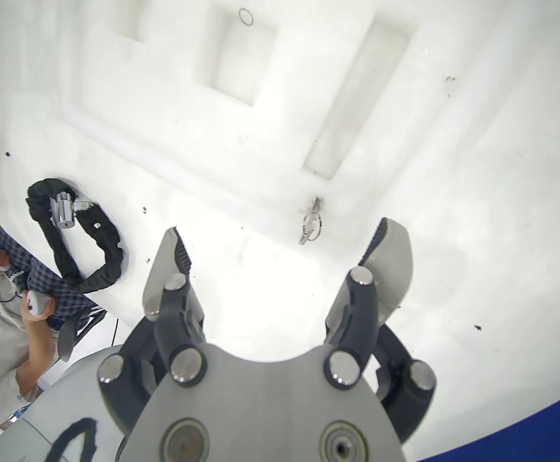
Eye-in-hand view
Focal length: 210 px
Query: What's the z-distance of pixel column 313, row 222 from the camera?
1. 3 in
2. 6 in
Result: 2
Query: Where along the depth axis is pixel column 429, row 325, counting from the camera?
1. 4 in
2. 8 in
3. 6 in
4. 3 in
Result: 2
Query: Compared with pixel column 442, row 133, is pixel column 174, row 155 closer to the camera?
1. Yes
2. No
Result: 2
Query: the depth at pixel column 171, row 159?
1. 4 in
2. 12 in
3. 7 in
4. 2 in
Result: 3
